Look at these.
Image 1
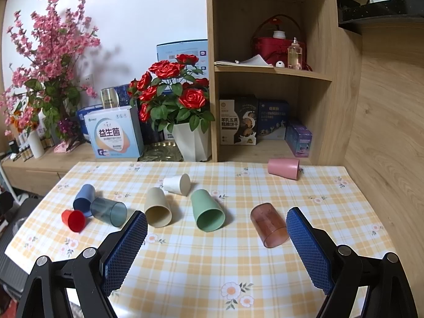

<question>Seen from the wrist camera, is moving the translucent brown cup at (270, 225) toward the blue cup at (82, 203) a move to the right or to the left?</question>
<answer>Left</answer>
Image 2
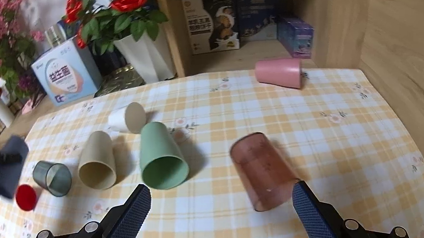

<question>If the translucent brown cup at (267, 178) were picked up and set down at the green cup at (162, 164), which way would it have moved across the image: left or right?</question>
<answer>Left</answer>
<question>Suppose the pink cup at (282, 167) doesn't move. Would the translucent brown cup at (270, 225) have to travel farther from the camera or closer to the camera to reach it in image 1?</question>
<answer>Farther</answer>
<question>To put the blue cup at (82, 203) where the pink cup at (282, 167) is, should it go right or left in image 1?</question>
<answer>Right</answer>
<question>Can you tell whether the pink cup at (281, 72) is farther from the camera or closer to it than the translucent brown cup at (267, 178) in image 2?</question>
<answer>Farther</answer>
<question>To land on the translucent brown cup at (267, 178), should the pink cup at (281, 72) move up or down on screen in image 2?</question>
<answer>Down</answer>
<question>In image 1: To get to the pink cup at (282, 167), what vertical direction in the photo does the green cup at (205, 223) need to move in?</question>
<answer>Up</answer>
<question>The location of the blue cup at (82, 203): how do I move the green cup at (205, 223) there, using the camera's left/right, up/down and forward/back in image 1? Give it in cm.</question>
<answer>Left by 38.4 cm; up by 2.6 cm; forward by 0.8 cm</answer>
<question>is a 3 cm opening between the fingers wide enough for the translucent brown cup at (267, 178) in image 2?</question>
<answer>Nope</answer>
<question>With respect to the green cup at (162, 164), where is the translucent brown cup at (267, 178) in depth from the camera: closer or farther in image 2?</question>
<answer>Closer</answer>
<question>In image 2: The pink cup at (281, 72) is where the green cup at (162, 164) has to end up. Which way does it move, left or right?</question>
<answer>Right</answer>
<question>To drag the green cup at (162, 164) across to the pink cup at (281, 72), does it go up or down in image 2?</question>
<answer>Up</answer>
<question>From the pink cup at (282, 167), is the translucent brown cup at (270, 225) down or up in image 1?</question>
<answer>Down</answer>
